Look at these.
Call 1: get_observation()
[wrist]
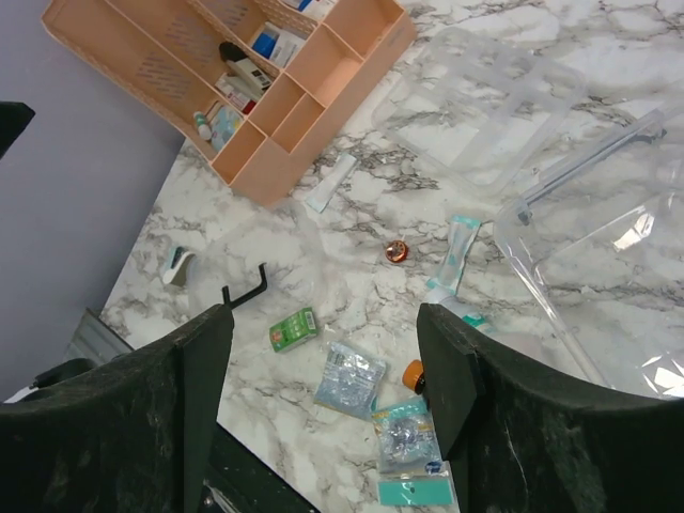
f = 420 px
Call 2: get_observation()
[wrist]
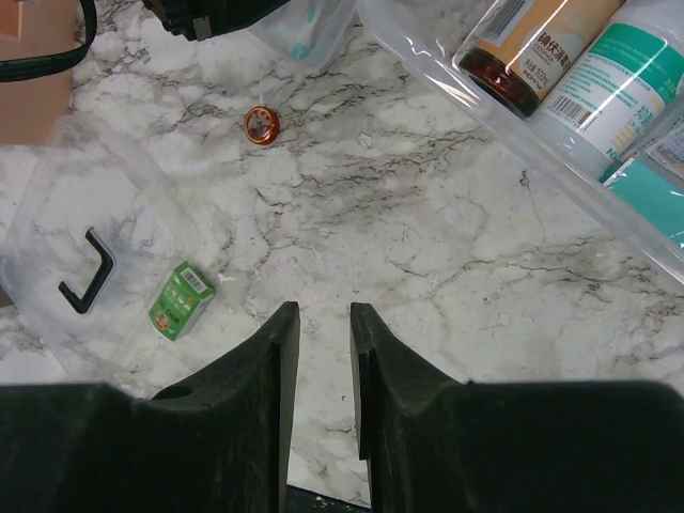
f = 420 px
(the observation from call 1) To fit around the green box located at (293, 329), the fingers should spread 36 mm.
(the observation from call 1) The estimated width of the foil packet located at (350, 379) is 65 mm.
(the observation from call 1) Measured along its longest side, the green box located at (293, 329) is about 64 mm.
